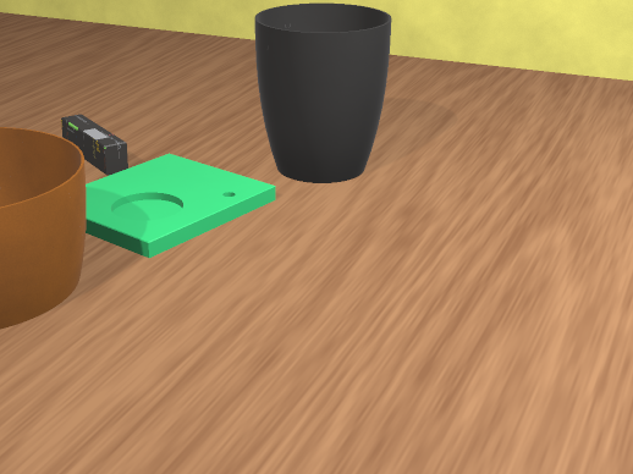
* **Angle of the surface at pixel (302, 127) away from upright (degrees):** 10
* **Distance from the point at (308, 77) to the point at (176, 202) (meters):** 0.113
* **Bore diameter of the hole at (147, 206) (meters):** 0.044
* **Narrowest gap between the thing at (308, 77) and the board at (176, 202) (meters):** 0.031
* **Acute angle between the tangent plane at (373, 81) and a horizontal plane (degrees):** 86
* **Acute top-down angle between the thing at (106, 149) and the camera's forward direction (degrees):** 36
